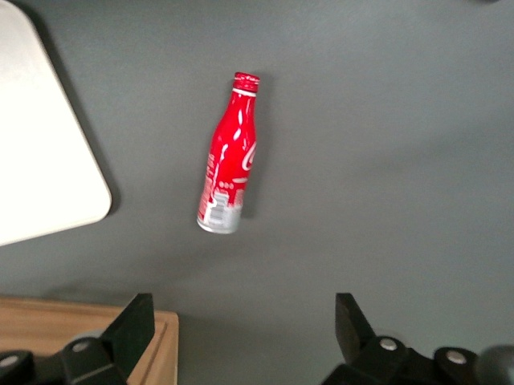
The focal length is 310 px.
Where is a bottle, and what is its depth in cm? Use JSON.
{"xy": [233, 144], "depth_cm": 33.5}
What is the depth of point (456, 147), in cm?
39.0
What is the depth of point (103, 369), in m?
0.081
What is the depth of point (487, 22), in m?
0.343
